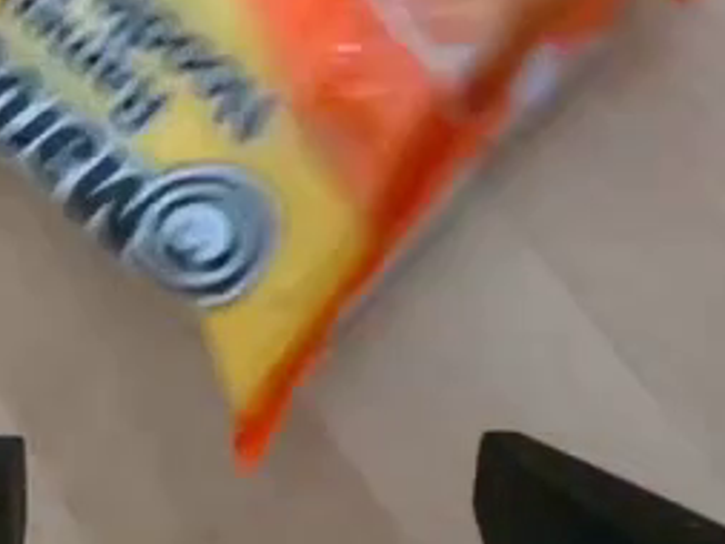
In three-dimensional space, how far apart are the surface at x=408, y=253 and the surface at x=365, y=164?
36 mm
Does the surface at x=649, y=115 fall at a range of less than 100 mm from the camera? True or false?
false
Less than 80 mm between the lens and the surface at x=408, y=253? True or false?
false
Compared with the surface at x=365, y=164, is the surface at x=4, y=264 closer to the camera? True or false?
false
